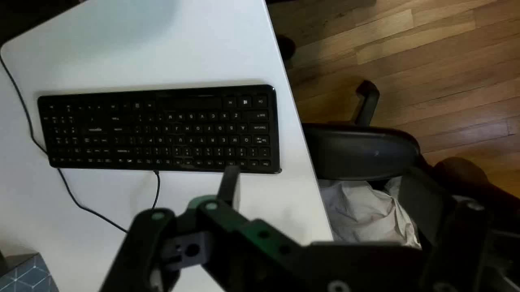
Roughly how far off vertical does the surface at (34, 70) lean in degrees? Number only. 90
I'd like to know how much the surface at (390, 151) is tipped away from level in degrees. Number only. 14
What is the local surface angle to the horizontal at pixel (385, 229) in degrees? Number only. 14
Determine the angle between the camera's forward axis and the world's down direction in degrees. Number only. 23
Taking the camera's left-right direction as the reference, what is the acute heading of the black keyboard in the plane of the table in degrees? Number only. 5
